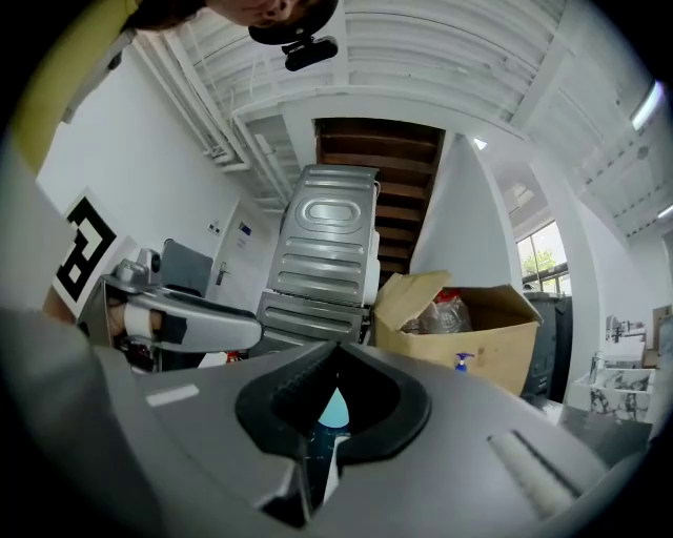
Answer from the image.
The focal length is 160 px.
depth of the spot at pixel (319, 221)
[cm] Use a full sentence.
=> Seen from the camera, the spot at pixel (319, 221) lies at a depth of 79.9 centimeters.
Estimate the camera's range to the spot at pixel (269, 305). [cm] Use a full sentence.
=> The camera is separated from the spot at pixel (269, 305) by 70.1 centimeters.
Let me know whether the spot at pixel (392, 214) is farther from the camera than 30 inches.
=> yes
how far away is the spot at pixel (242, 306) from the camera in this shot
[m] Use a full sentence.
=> The spot at pixel (242, 306) sits 2.418 meters from the camera.
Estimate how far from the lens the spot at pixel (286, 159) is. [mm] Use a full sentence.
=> From the viewpoint of this photo, the spot at pixel (286, 159) is 1820 millimeters away.
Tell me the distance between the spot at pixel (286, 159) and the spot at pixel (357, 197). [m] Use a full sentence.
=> The spot at pixel (286, 159) and the spot at pixel (357, 197) sit about 1.645 meters from each other.
